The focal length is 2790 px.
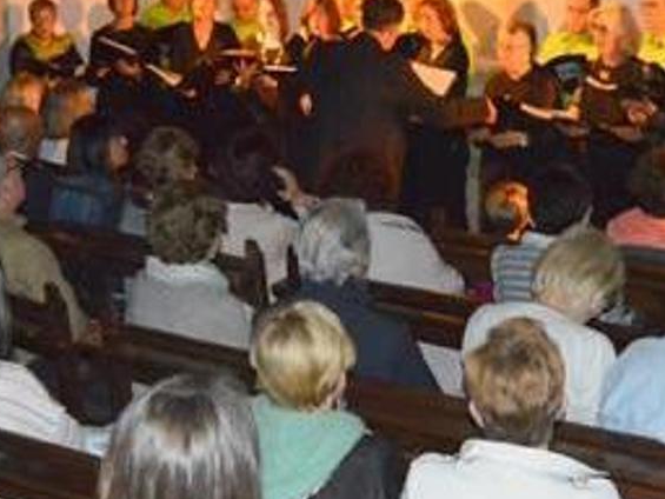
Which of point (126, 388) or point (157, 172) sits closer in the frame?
point (126, 388)

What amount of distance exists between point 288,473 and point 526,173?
32.5 ft

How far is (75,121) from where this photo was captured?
11257 mm

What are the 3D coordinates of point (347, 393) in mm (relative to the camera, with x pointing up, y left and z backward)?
(-345, -37, -6681)

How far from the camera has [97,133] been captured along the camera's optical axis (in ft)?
35.4

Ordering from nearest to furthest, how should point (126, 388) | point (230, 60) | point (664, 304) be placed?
1. point (126, 388)
2. point (664, 304)
3. point (230, 60)

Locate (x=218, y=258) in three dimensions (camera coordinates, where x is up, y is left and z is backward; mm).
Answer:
(-28, 361, -8837)

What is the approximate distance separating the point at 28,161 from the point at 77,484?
5.80m

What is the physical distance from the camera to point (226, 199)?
10108 millimetres

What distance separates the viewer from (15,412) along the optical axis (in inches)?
244

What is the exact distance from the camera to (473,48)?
1963 cm

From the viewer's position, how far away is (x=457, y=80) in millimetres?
15940

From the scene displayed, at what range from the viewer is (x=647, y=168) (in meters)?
9.58

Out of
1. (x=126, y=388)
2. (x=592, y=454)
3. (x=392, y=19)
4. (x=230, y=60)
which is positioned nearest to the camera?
(x=592, y=454)

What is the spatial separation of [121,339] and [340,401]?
1.03 metres

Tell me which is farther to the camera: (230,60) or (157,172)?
(230,60)

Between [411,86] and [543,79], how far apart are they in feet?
5.18

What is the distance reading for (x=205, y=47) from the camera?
701 inches

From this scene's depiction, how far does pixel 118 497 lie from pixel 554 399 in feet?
3.95

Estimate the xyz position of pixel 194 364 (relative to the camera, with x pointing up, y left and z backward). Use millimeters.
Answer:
(-288, 346, -7019)

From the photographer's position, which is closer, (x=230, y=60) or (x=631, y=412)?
(x=631, y=412)

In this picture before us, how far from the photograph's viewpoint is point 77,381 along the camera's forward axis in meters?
7.53

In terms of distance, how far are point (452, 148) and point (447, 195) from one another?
34 cm
